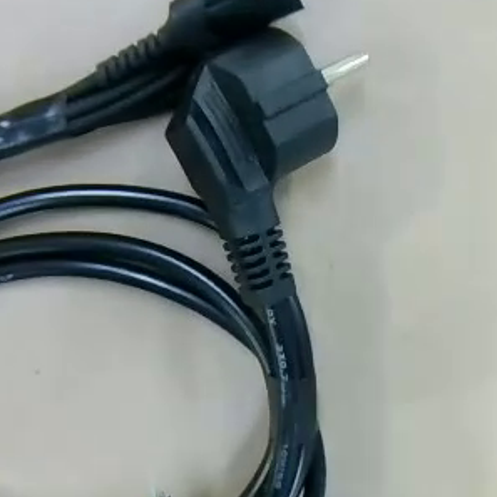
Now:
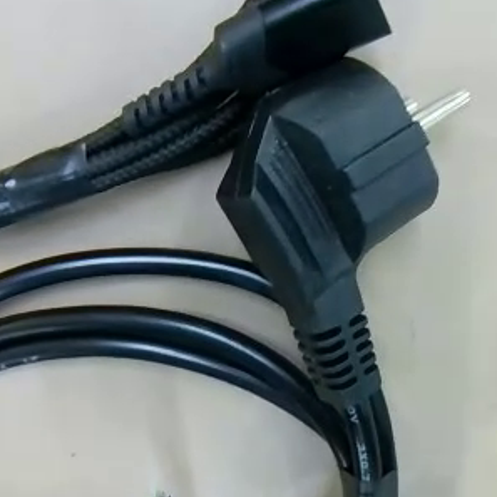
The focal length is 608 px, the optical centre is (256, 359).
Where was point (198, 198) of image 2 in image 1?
[153, 146]
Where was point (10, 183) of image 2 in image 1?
[5, 123]
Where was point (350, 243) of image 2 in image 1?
[266, 164]
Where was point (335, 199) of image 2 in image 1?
[253, 128]
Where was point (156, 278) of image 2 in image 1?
[116, 211]
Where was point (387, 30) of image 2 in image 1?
[299, 6]
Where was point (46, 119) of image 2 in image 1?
[36, 80]
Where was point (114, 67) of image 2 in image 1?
[93, 41]
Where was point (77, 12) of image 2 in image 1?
out of view
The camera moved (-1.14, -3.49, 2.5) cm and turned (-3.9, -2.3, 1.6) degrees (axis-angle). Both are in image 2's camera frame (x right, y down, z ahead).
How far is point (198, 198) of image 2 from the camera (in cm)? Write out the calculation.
In image 1: (153, 146)
Lens distortion: too large to triangulate
Estimated depth ~ 14.0 cm
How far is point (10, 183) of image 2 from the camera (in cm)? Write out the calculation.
In image 1: (5, 123)
Lens distortion: too large to triangulate
Estimated depth ~ 12.4 cm
